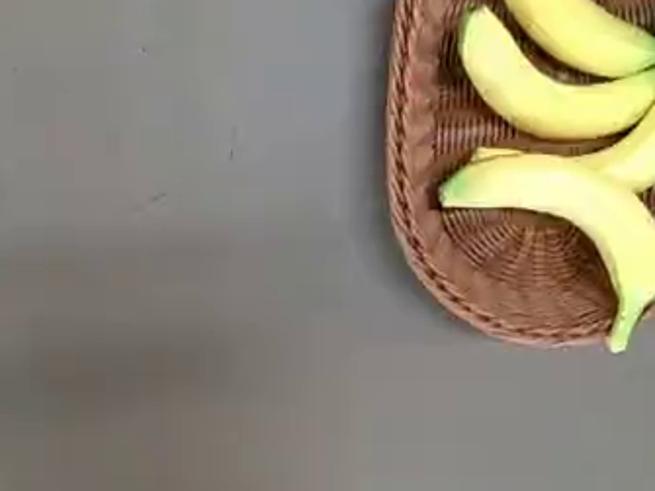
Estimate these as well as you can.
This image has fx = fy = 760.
(1) More than 1000 mm between the camera and pixel (458, 196)? (Y/N)
Solution: N
(2) Estimate, in the real 3D scene, the distance from pixel (173, 169) to pixel (603, 360). Tell me briefly.
Solution: approx 375 mm
(3) Please compute the straight-line distance between pixel (219, 145) and pixel (491, 419). Tell me briefly.
Solution: Somewhere around 311 mm.
(4) Depth reading at pixel (219, 145)? Tell me briefly.
Solution: About 583 mm from the camera.
